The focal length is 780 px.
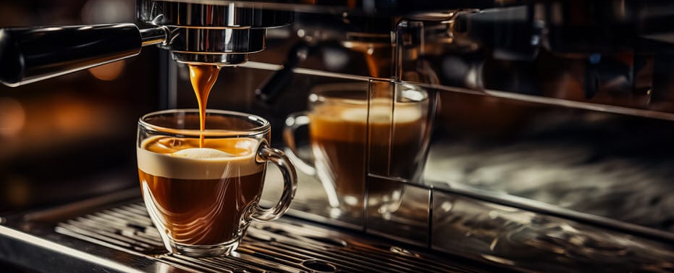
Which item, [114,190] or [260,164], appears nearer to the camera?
[260,164]

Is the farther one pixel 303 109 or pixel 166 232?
pixel 303 109

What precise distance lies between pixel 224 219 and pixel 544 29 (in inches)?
10.6

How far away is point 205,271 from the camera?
1.79 ft

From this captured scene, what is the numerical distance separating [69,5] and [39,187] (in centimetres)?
26

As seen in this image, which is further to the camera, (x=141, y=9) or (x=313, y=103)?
(x=313, y=103)

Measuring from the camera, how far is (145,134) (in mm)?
580

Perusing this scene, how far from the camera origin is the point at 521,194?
0.61m

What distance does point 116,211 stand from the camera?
0.70 metres

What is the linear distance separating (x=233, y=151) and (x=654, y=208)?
1.01 feet

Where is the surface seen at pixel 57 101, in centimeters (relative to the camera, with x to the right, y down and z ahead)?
(-40, -5, 111)

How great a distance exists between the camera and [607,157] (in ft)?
1.89

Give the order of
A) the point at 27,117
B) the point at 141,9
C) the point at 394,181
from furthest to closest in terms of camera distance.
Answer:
1. the point at 27,117
2. the point at 394,181
3. the point at 141,9

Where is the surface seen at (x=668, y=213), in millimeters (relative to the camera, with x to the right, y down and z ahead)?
(235, 55, 552)

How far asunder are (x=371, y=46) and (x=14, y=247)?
1.07 feet

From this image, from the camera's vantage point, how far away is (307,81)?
27.2 inches

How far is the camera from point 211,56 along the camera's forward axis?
54 cm

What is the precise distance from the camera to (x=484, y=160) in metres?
0.63

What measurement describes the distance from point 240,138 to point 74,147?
2.06ft

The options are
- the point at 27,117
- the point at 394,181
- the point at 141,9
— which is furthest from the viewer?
the point at 27,117

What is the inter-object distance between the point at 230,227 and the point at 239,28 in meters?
0.15

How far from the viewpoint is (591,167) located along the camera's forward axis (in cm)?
58

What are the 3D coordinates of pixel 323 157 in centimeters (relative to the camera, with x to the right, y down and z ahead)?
(-1, 2, 68)
